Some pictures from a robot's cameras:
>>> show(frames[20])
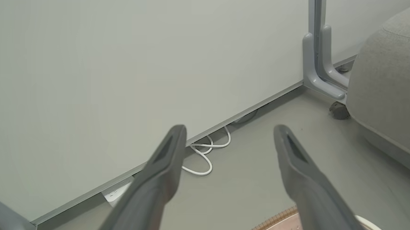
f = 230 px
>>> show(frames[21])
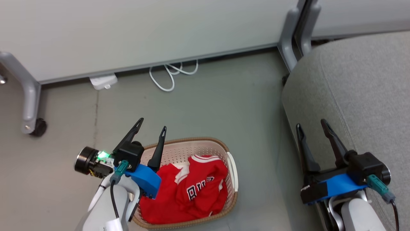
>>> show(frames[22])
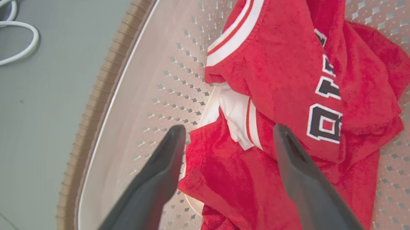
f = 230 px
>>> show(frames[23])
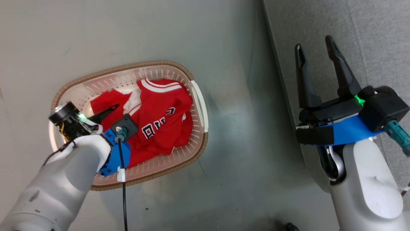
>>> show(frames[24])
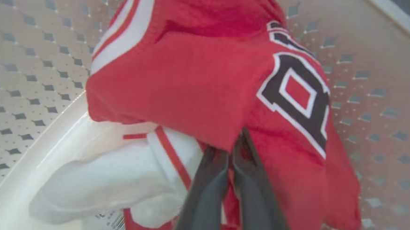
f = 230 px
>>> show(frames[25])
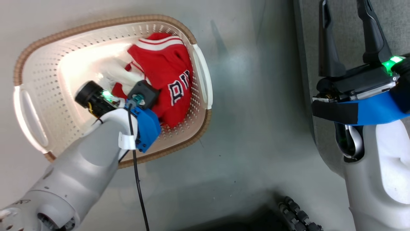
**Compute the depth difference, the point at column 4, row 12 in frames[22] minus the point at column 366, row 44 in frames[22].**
~9.9 in.

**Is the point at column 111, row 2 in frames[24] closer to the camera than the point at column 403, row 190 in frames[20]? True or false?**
True.

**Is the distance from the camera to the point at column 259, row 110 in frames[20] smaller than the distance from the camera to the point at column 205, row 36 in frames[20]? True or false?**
False.

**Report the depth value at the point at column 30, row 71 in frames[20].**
~18.8 in.

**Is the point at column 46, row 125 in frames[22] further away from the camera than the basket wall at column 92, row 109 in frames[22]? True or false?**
True.

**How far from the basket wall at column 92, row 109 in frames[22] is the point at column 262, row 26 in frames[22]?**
~5.2 in.

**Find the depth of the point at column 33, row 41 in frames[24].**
~5.6 in.

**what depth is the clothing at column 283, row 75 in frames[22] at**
~6.4 in.

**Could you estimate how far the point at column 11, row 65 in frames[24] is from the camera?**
~5.6 in.

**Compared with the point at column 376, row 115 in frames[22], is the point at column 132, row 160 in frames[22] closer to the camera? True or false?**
False.

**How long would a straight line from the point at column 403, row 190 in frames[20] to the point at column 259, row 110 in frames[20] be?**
~19.4 in.

